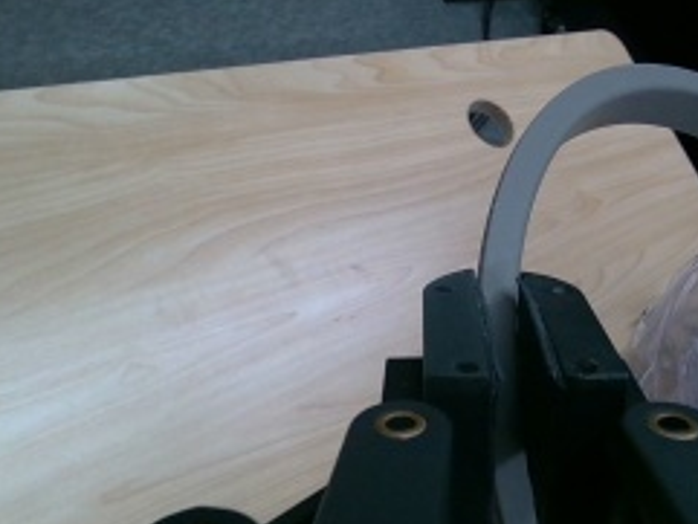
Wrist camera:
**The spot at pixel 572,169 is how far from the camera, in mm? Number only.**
578

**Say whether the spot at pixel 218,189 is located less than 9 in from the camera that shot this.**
No

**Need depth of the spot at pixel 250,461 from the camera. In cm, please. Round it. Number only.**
38

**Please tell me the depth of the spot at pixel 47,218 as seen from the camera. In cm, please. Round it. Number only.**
39

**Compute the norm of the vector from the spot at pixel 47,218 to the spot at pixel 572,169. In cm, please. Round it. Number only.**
43

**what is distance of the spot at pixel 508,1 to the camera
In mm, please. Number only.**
1722

